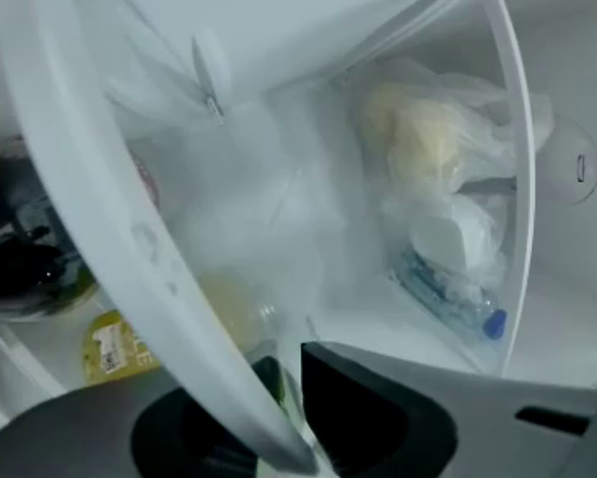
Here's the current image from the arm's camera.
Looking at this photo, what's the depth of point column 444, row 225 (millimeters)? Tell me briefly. The distance between the lens and point column 444, row 225 is 268 mm.
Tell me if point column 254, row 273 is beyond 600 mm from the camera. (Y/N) N
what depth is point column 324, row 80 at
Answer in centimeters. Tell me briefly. In camera coordinates, point column 324, row 80 has a depth of 34.1 cm.
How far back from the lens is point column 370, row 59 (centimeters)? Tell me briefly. From where the picture was taken, point column 370, row 59 is about 27.7 cm away.
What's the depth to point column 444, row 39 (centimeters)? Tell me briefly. Point column 444, row 39 lies at roughly 26.2 cm from the camera.
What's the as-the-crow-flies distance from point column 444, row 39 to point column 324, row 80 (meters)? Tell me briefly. The real-world distance between point column 444, row 39 and point column 324, row 80 is approximately 0.191 m.
